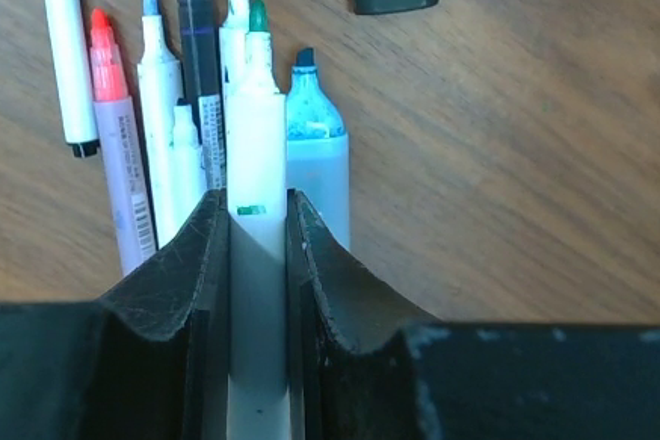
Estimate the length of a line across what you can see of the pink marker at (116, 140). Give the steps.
True span ≈ 1.1 cm
Opposite edges: (101, 143), (137, 137)
Apparent span = √((137 - 101)² + (143 - 137)²) = 36 px
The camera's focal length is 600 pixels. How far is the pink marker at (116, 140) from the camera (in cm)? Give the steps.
Depth = focal length × true span / apparent span = 600 × 1.1 / 36 = 18.3 cm
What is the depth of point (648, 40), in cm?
17.6
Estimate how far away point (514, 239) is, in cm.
19.0
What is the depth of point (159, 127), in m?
0.171
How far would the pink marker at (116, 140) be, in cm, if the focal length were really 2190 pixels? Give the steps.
Depth = focal length × true span / apparent span = 2190 × 1.1 / 36 = 66.9 cm
